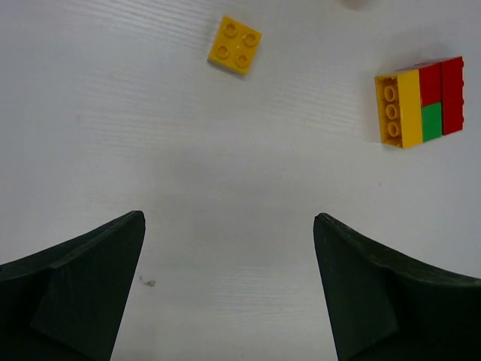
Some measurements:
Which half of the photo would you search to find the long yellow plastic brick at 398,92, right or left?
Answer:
Right.
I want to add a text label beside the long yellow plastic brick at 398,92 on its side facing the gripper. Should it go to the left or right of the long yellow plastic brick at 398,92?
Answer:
Left.
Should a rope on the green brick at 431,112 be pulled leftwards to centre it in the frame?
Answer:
Yes.
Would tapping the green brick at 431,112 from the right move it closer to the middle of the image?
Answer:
Yes.
